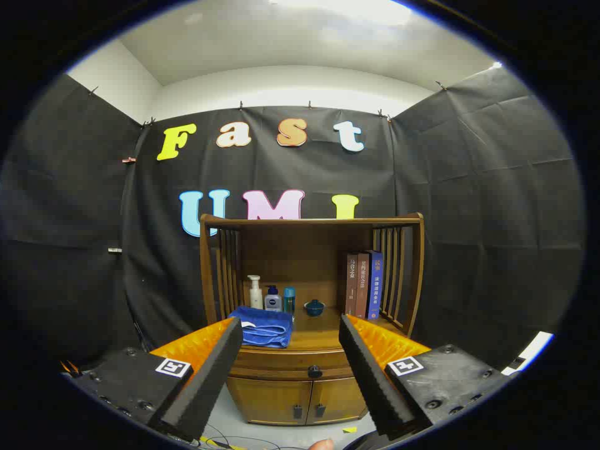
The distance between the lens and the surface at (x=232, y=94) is 133.5 cm.
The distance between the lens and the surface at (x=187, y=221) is 107.4 cm.
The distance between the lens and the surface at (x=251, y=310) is 55.7 cm.
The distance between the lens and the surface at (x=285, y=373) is 40.9 cm.
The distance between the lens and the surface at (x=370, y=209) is 119.3 cm.
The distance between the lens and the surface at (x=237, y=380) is 38.6 cm.
